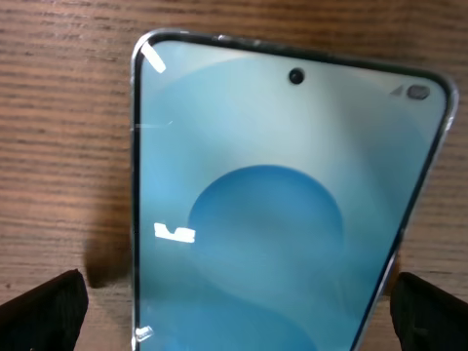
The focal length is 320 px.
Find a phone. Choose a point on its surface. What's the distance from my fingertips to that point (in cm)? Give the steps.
Where the fingertips would meet: at (240, 288), depth ≈ 9.5 cm
Phone: at (289, 136), depth ≈ 7.9 cm
Forward = object depth − fingertip depth = 7.9 − 9.5 = -1.6 cm
Right of the fingertips ≈ 1.2 cm
Down from the fingertips ≈ -4.4 cm
Total distance = √(forward² + right² + down²) = √((-1.6)² + 1.2² + (-4.4)²) = 4.8 cm
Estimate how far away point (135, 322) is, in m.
0.108
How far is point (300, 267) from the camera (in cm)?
9.4
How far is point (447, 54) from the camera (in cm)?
7.4
